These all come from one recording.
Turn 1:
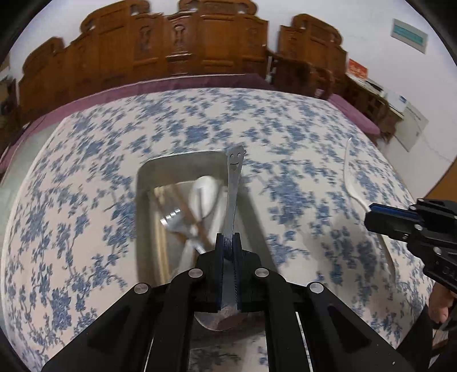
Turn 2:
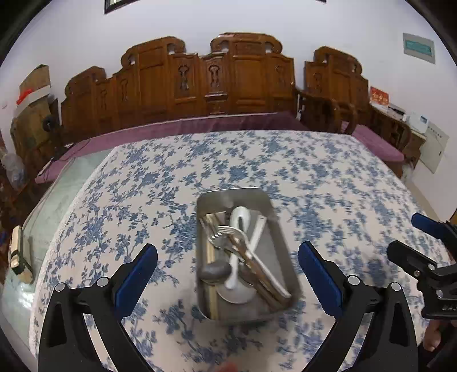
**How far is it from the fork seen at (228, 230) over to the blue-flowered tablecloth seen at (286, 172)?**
around 24.3 centimeters

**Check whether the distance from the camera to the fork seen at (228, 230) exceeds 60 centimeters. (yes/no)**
no

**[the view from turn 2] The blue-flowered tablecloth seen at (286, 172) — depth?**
around 43.3 centimeters

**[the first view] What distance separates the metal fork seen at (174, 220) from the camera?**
around 19.8 centimeters

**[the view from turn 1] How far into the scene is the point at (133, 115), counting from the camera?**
around 36.8 centimeters

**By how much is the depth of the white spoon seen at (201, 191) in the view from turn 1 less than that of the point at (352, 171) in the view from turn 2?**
20.7 centimeters

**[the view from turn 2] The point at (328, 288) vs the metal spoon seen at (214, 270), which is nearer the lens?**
the point at (328, 288)

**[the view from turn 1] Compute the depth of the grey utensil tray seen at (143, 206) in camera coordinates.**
around 18.9 centimeters

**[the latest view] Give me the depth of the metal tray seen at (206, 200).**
around 30.6 centimeters

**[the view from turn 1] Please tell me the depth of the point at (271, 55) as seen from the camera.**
around 82.5 centimeters

